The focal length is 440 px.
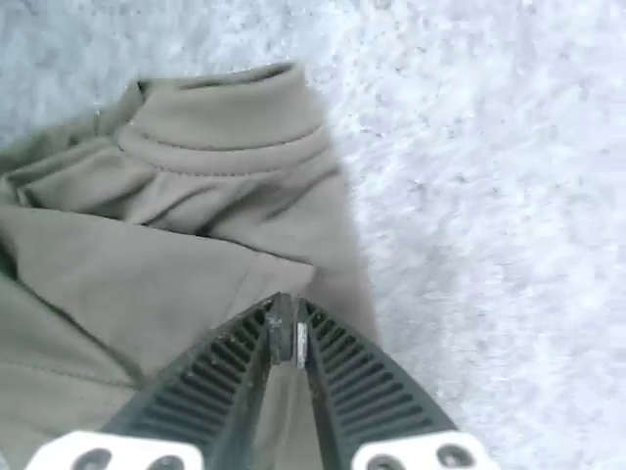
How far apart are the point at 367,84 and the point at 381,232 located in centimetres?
5.7

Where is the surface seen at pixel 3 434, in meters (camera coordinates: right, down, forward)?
(-0.105, 0.065, 0.143)

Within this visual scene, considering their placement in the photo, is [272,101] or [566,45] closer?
[272,101]

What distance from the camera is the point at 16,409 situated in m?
0.143

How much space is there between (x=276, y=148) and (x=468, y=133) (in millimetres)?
83

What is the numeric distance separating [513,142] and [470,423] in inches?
5.12

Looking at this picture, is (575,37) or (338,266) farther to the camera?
(575,37)

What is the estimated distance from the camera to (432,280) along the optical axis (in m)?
0.189

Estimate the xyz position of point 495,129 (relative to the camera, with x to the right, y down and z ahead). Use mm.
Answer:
(71, -44, 183)

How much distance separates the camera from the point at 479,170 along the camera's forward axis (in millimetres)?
185

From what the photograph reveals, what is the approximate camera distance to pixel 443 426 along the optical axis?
3.18 inches

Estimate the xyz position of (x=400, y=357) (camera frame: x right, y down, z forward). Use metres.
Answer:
(0.034, 0.053, 0.192)

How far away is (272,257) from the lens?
0.497ft

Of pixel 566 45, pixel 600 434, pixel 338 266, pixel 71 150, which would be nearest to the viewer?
pixel 71 150

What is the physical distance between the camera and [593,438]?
232 mm

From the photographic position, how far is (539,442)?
8.77 inches

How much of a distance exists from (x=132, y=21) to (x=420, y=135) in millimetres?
108

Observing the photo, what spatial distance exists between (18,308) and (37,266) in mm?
14

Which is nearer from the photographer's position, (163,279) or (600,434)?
(163,279)

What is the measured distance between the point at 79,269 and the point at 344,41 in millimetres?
118

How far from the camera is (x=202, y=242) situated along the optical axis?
144 millimetres

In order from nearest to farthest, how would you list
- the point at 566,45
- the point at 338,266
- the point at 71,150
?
the point at 71,150 < the point at 338,266 < the point at 566,45

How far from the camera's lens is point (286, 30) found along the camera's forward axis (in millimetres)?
153
